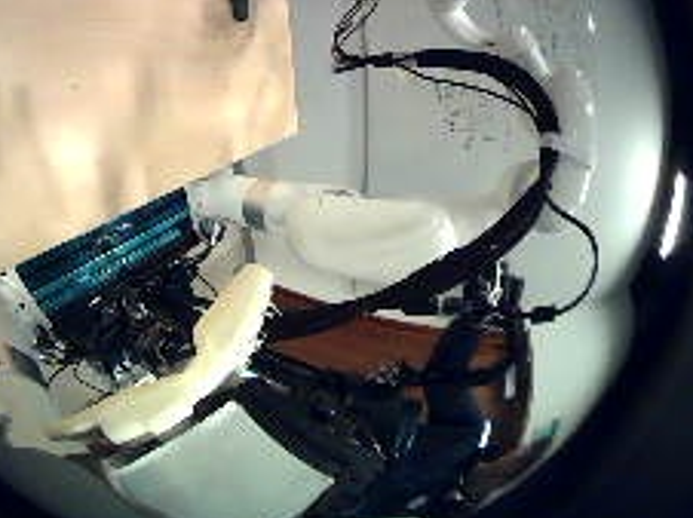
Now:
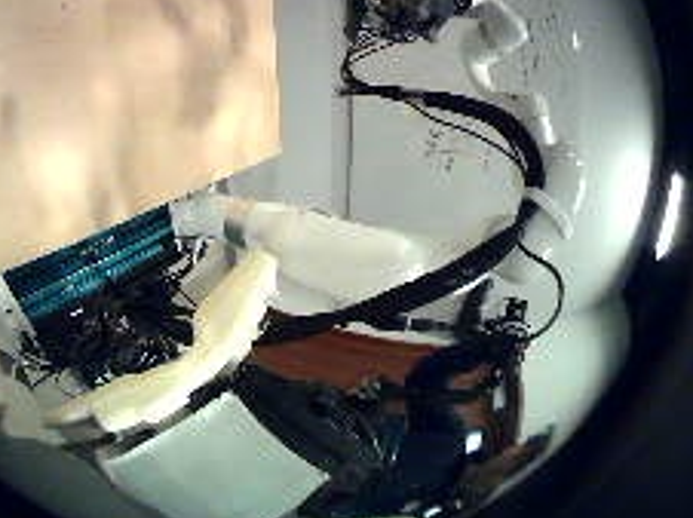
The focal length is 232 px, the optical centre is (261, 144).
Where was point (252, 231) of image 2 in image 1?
[271, 212]
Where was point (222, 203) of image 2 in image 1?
[240, 184]
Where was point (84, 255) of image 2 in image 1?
[98, 244]
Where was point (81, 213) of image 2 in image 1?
[93, 202]
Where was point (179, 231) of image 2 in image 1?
[196, 214]
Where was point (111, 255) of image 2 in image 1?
[127, 243]
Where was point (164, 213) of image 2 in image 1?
[179, 196]
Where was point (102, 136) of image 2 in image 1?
[112, 123]
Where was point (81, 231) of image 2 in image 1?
[93, 221]
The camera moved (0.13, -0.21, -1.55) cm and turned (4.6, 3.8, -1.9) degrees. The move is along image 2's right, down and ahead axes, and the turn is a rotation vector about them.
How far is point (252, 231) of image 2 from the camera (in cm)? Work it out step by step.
Match in image 1: (271, 212)
Lens distortion: small
Corrected for the turn = (271, 212) rotated by (-4.6, -3.8, 1.9) degrees = (253, 233)
Shift in y = 233 − 231 = 2 px, too small to triangulate
Depth ≈ 36.4 cm
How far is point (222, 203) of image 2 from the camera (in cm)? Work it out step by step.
Match in image 1: (240, 184)
Lens distortion: small
Corrected for the turn = (240, 184) rotated by (-4.6, -3.8, 1.9) degrees = (222, 203)
Shift in x = 222 − 222 = 0 px, too small to triangulate
Depth ≈ 43.7 cm
